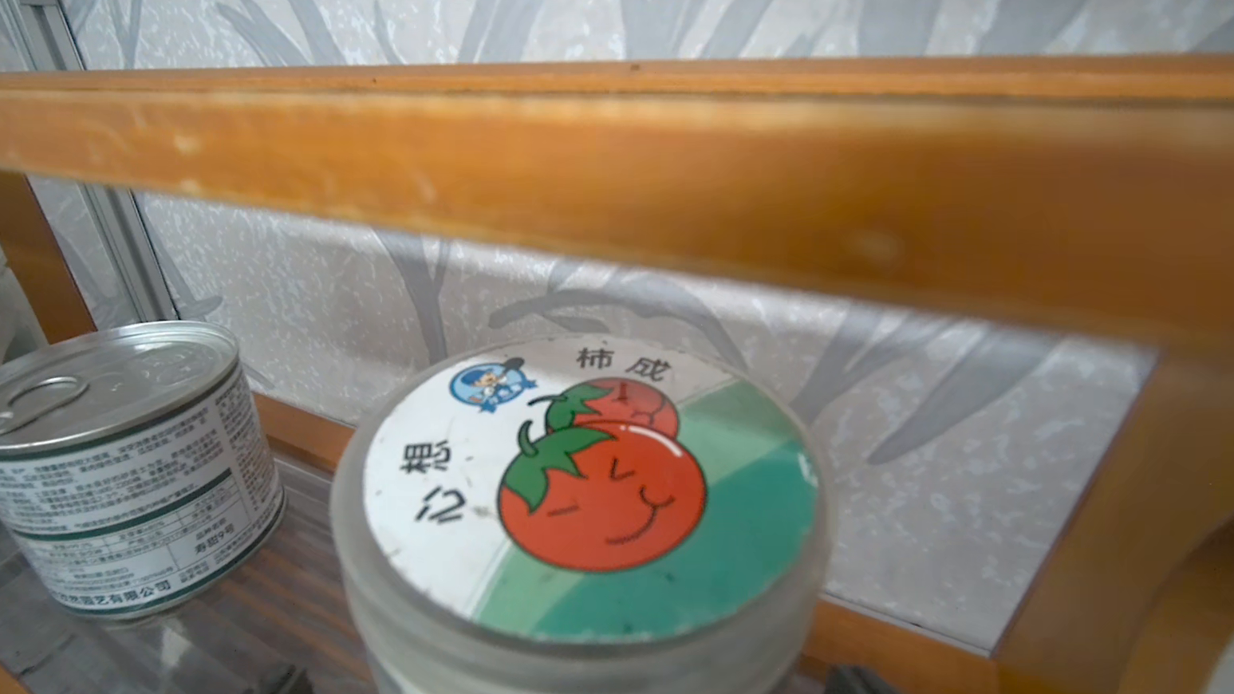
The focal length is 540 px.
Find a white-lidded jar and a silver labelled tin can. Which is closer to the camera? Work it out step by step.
White-lidded jar: at (580, 533), depth ≈ 7.8 cm
Silver labelled tin can: at (107, 437), depth ≈ 14.7 cm
Depths: 7.8 < 14.7
Closer to the camera: white-lidded jar
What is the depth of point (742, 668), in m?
0.076
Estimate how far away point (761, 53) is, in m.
0.274
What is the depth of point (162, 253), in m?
0.590
